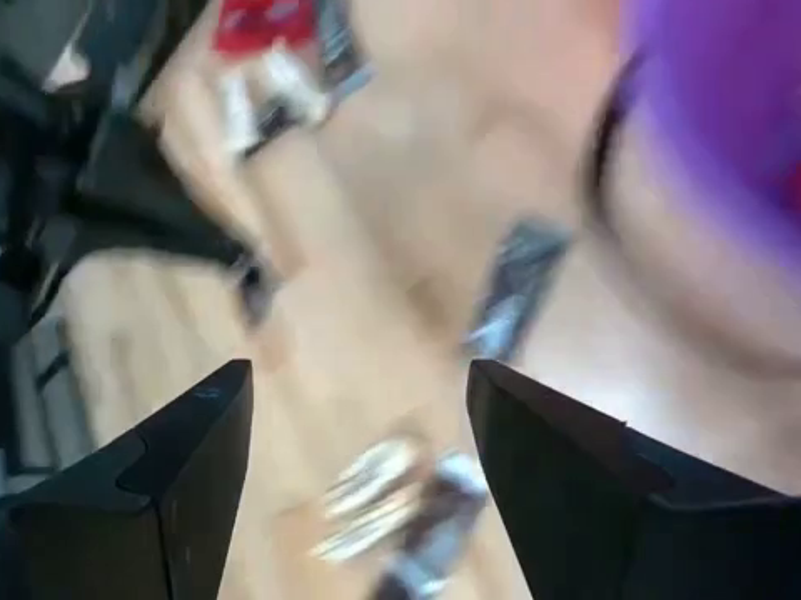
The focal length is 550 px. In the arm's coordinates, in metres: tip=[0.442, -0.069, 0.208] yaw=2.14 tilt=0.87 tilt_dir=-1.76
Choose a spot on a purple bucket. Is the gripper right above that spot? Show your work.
Purple bucket: pixel (731, 119)
Where the gripper would land: (620, 395)
Error right in the picture ≈ 0.059 m
Error up in the picture ≈ 0.111 m
Picture right, in the arm's axes = (cos(yaw), sin(yaw)) = (cos(2.14), sin(2.14)) = (-0.539, 0.842)
Picture up, in the arm's axes = (-sin(yaw), cos(yaw)) = (-0.842, -0.539)
Move = error right × picture right + error up × picture up = 0.059 × (-0.539, 0.842) + 0.111 × (-0.842, -0.539) = (-0.125, -0.010) m
New position = tip + move = (0.442, -0.069) + (-0.125, -0.010) = (0.317, -0.079) m
Distance to move = √((-0.125)² + (-0.010)²) = 0.125 m
Lined up (within 0.02 m)? 0.125 ≥ 0.02, so no
